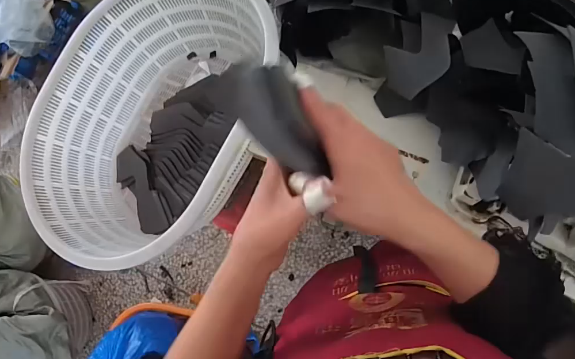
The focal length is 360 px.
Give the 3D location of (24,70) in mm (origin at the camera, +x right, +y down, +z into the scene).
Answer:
(-1508, -690, 1582)

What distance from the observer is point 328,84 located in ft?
2.034

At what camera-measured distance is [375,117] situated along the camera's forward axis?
61.1 centimetres

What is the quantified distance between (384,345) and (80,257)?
1.644 feet

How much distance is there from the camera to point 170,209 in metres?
0.749

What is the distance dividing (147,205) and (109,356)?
1.546 ft

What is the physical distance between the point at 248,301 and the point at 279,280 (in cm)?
98.6

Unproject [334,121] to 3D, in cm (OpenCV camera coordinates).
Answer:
(3.7, -4.6, 27.6)

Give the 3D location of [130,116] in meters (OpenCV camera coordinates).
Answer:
(-0.386, -0.162, 0.810)

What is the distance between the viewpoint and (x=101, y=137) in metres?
0.758

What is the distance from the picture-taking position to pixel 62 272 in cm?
128.1

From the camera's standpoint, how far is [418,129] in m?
0.582

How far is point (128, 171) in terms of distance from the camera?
0.764 metres

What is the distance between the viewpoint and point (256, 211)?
0.293 meters

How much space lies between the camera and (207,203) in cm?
49.9
